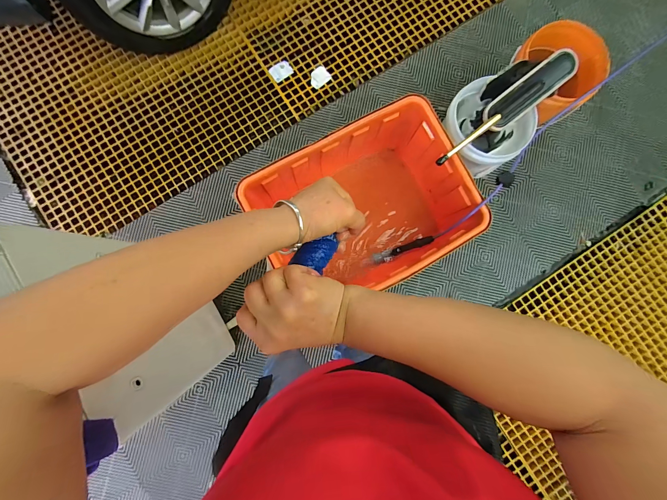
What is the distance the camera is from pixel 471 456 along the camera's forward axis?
21.7 cm

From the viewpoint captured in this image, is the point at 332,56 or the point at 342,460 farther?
the point at 332,56

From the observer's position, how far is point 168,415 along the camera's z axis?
1.268 m

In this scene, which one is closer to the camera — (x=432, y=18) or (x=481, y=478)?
(x=481, y=478)

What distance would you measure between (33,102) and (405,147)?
177.6 cm

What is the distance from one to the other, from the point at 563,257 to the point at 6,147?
8.722ft

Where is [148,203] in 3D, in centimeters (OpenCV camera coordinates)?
(-86.3, -21.9, 136.8)

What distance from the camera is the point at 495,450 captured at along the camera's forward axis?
1.261 feet

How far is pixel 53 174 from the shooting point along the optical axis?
1361mm

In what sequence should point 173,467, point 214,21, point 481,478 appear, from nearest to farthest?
point 481,478
point 173,467
point 214,21

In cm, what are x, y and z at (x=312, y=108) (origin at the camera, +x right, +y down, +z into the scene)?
(-10.1, -68.1, 140.9)

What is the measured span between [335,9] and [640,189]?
1729mm

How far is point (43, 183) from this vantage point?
4.437 ft

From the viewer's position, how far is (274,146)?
136.2 cm

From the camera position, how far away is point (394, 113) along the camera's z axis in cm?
104.3

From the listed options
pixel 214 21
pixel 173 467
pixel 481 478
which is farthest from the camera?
pixel 214 21

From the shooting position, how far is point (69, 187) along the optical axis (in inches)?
53.22

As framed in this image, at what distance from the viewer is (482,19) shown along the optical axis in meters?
1.435

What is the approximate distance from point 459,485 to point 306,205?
243mm

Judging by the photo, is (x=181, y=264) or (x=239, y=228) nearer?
(x=181, y=264)

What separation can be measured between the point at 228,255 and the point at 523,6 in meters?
1.951

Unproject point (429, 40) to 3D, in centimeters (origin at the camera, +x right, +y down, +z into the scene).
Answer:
(47.2, -103.0, 144.2)

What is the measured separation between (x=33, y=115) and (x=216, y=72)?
35.48 inches
